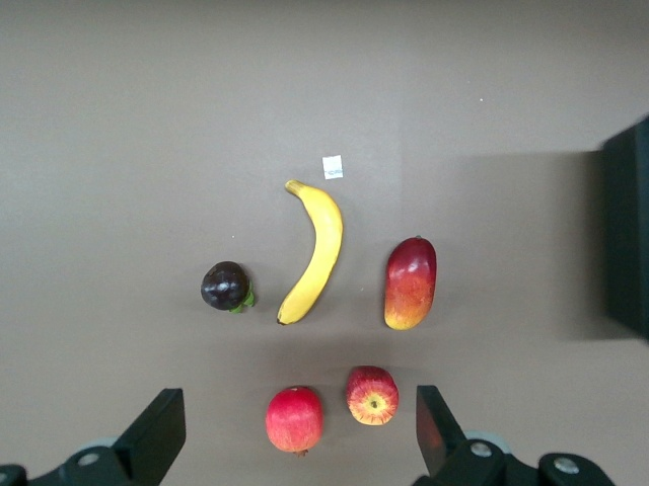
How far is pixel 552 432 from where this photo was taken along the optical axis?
552mm

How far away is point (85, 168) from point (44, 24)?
0.190 meters

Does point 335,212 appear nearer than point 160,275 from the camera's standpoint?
Yes

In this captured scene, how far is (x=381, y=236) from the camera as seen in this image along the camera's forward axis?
1.745 feet

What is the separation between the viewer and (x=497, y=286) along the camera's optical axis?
0.536 m

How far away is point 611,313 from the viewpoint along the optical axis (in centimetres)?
52.7

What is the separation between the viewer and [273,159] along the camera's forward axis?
20.62 inches

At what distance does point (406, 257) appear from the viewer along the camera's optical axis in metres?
0.483

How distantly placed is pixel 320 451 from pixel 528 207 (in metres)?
0.446

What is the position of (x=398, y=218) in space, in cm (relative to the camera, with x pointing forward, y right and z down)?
(53.0, 9.5, -3.9)

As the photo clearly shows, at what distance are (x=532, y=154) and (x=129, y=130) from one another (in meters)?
0.540

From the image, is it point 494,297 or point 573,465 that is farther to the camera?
point 494,297

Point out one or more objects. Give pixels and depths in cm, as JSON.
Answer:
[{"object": "small white tag", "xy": [331, 166], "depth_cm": 52.5}, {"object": "banana", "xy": [317, 253], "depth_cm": 50.5}]

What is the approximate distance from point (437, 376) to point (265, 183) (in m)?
0.356

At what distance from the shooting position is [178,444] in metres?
0.148

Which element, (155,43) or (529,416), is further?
(529,416)

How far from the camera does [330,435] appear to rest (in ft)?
1.820

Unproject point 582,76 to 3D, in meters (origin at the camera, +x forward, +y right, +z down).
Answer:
(0.514, 0.336, -0.226)
